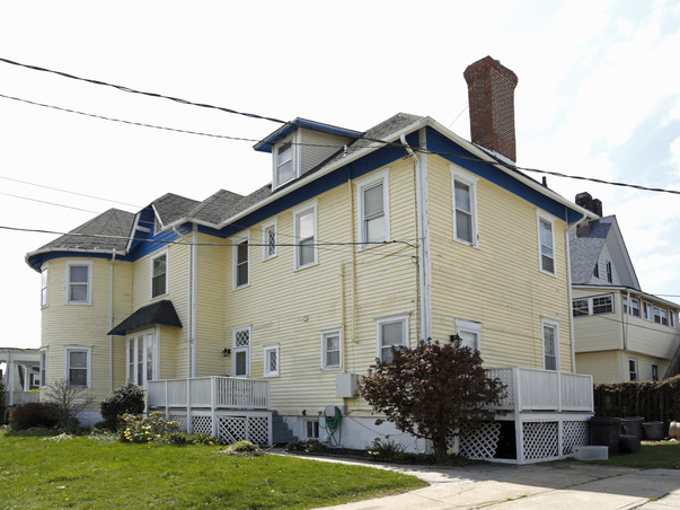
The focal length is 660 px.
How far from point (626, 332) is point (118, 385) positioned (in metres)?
21.0

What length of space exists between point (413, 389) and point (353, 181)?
20.4ft

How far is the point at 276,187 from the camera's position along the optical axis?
65.6 ft

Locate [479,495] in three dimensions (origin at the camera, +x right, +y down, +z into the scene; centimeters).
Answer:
(201, 347, 958)

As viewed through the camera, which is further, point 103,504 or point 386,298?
point 386,298

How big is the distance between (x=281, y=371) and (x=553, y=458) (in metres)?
7.41

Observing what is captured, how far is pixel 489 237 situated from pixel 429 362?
18.3ft

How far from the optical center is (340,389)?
15696 mm

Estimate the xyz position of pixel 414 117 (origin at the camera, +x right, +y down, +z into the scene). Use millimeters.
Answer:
(1948, -3588, 17394)

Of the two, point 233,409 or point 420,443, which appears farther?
point 233,409

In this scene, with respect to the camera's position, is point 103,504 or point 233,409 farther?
point 233,409

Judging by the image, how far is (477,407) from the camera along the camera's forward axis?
12963mm

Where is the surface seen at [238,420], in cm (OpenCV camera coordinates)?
(-262, 427, 1712)

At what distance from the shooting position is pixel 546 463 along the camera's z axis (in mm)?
13783

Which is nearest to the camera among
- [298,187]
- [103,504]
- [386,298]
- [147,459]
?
[103,504]

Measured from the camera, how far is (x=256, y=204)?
19.2 meters

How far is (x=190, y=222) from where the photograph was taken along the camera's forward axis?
20.9 metres

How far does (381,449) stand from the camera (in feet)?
45.8

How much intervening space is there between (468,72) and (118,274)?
14.6 meters

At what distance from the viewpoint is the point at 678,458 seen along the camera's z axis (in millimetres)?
13730

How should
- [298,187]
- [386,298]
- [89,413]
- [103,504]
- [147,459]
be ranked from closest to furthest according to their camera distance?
[103,504] → [147,459] → [386,298] → [298,187] → [89,413]

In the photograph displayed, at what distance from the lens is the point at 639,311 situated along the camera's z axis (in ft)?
101

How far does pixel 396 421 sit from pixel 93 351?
584 inches
